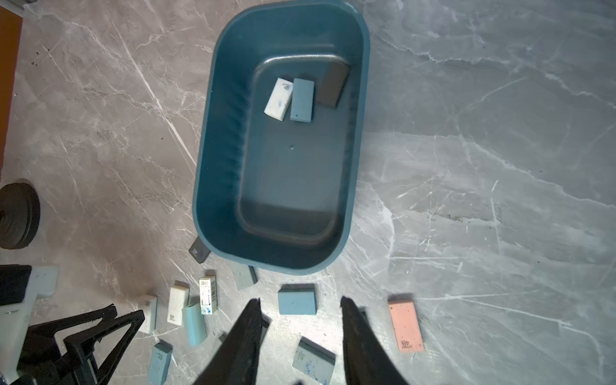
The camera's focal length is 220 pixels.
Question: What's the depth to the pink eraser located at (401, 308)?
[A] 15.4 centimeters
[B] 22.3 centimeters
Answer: [B] 22.3 centimeters

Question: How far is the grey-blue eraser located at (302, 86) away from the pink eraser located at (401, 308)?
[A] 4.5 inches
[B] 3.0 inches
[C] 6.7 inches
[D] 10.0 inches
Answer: [D] 10.0 inches

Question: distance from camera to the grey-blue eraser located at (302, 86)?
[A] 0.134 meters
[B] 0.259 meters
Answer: [B] 0.259 meters

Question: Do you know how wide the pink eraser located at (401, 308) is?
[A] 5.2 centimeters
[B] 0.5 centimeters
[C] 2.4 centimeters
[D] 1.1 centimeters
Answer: [C] 2.4 centimeters

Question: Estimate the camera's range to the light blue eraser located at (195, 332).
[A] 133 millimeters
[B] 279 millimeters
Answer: [B] 279 millimeters

